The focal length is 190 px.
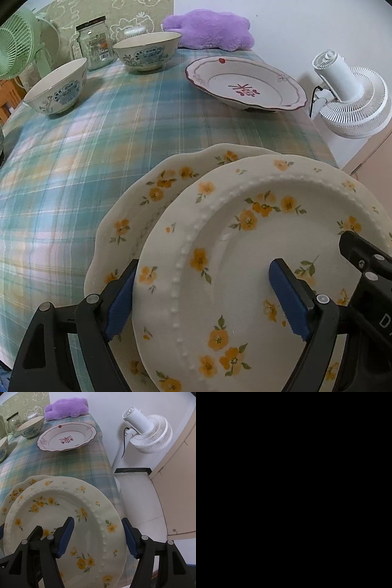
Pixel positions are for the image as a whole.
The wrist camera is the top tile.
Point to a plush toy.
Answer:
(210, 28)

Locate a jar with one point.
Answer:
(95,42)

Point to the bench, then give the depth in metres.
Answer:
(68,181), 0.171 metres

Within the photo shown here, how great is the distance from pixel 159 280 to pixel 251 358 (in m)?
0.09

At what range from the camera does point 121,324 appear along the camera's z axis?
67mm

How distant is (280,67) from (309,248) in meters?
0.63

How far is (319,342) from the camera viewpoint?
0.126 feet

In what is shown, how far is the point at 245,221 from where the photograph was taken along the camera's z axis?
0.12 meters

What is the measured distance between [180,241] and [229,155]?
0.08m

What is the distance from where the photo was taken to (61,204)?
0.16m

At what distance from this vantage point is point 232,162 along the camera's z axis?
0.13 m

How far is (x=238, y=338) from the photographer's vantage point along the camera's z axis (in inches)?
3.68

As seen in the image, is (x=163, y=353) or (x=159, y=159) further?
(x=159, y=159)

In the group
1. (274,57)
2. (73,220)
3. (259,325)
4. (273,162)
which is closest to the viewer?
(259,325)

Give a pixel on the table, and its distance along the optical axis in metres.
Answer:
[52, 181], 0.171 metres

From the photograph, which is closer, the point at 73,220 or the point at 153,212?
the point at 153,212

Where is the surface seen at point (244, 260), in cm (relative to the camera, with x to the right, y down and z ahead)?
(3.2, 4.3, 11.6)

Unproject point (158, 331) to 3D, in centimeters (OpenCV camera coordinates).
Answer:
(-2.0, 6.8, 7.5)

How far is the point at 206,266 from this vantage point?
10.7 centimetres

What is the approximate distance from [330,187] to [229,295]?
0.357 feet

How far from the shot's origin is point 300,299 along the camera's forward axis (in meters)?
0.07
